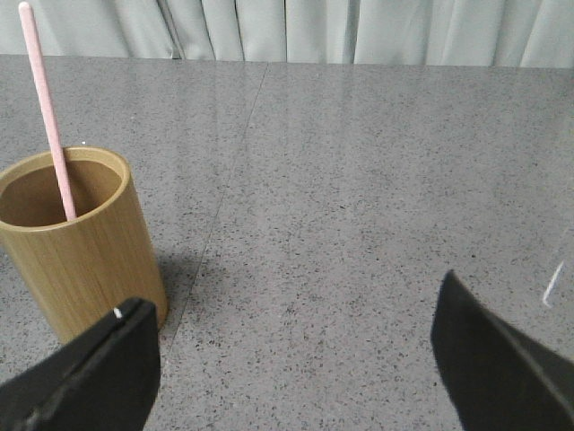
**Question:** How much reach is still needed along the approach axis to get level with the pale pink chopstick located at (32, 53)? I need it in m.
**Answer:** 0.188 metres

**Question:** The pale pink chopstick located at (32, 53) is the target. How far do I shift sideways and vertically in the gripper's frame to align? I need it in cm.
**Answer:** left: 15.8 centimetres; up: 6.2 centimetres

